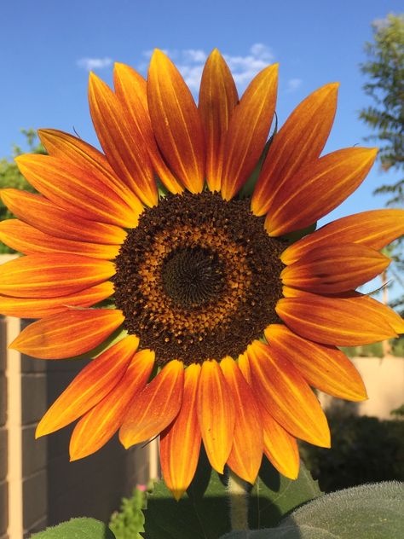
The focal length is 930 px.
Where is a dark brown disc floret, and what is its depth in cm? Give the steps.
Pixel: (198, 277)
Opposite edges: (152, 349), (249, 200)
Size in the image = sqrt((249 - 152)^2 + (349 - 200)^2) = 178 px
Physical size: about 8.8 cm
Distance = focal length * physical size / size in the image = 930 * 8.8 / 178 = 46.0 cm
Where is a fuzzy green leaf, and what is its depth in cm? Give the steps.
Pixel: (279, 495)
Opposite edges: (249, 514), (310, 475)
Size in the image = sqrt((310 - 249)^2 + (514 - 475)^2) = 72 px
Physical size: about 3.7 cm
Distance = focal length * physical size / size in the image = 930 * 3.7 / 72 = 47.8 cm
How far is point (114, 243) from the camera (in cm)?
48.6
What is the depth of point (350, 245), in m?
0.397
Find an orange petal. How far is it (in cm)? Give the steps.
Pixel: (176, 121)
Opposite edges: (156, 49), (195, 191)
Size in the image = sqrt((195 - 156)^2 + (191 - 49)^2) = 147 px
Physical size: about 6.7 cm
Distance = focal length * physical size / size in the image = 930 * 6.7 / 147 = 42.4 cm
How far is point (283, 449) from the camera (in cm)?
40.7
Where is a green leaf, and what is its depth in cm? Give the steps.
Pixel: (77, 530)
Opposite edges: (32, 536), (110, 530)
Size in the image = sqrt((110 - 32)^2 + (536 - 530)^2) = 78 px
Physical size: about 3.9 cm
Distance = focal length * physical size / size in the image = 930 * 3.9 / 78 = 46.5 cm
